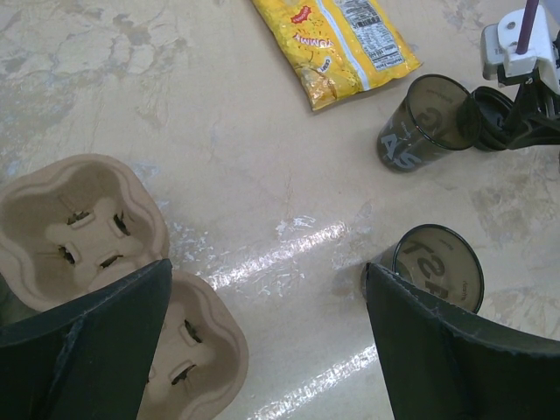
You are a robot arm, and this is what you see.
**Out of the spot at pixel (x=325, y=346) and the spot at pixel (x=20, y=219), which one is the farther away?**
The spot at pixel (x=325, y=346)

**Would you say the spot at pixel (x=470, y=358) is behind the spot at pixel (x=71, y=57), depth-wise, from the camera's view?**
No

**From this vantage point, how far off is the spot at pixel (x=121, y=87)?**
36.5 centimeters

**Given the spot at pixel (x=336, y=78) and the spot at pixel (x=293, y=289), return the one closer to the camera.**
The spot at pixel (x=293, y=289)

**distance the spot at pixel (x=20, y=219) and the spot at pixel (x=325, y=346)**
28.3 centimeters

